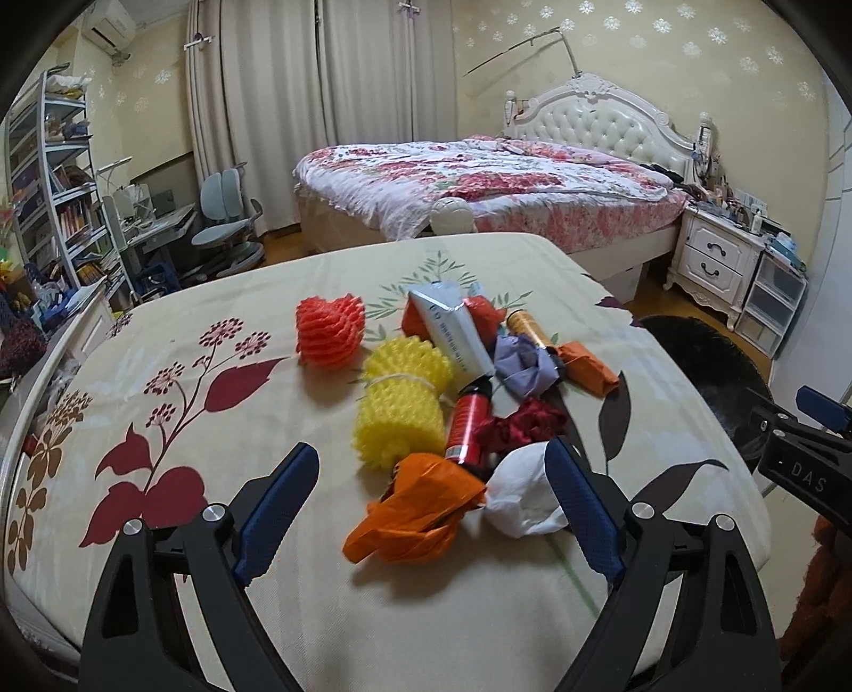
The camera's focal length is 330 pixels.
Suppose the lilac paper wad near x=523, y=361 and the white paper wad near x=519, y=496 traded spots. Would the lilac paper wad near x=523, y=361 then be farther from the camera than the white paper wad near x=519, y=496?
no
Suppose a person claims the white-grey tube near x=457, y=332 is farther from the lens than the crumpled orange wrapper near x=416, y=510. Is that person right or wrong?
right
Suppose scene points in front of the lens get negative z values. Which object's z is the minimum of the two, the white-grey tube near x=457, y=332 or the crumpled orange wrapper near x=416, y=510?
the white-grey tube
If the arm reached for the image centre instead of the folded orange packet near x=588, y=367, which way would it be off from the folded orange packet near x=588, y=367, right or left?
left
